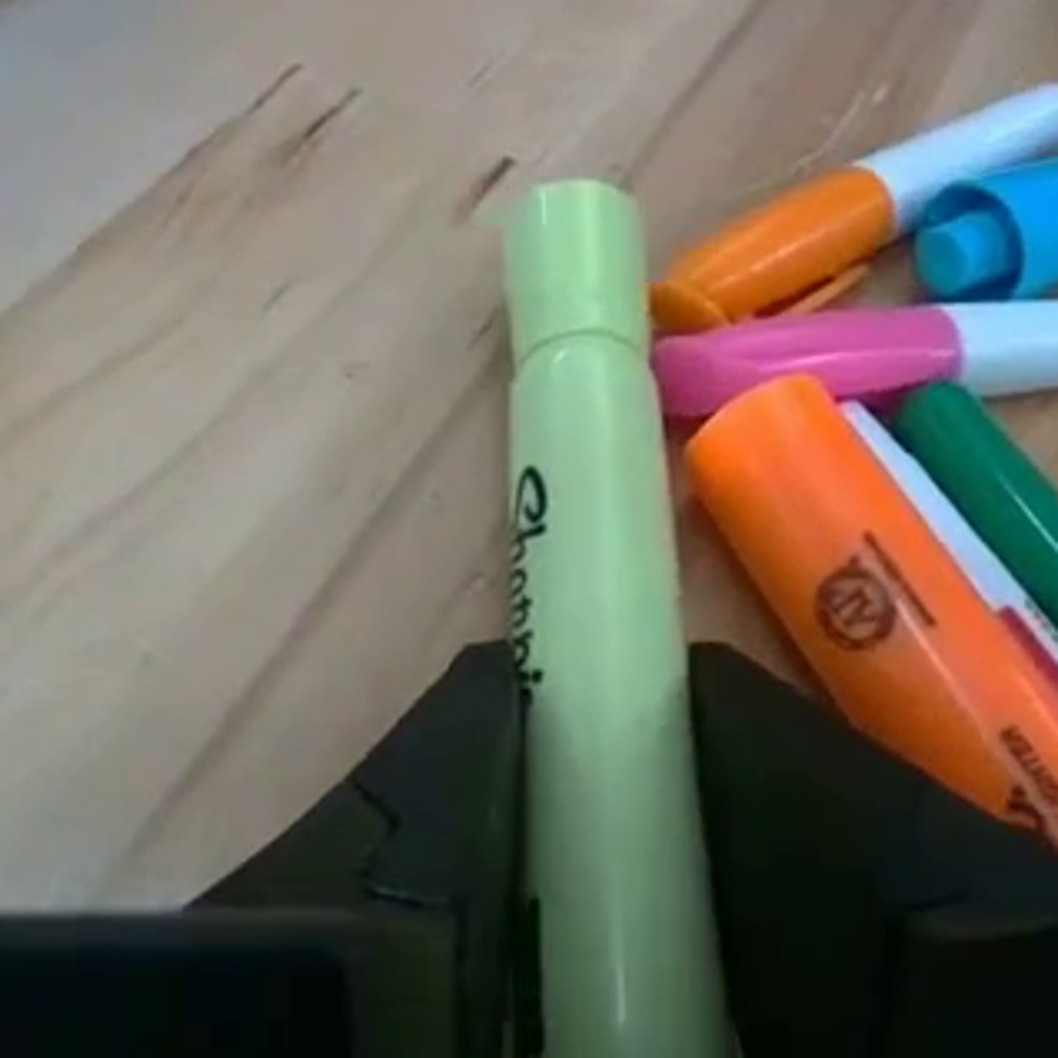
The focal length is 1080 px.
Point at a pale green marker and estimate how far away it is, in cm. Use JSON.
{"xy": [630, 983], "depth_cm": 8.4}
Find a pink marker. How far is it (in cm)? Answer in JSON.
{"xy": [1053, 341], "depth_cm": 13.4}
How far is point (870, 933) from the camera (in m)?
0.06
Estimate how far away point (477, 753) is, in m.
0.08
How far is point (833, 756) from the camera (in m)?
0.08
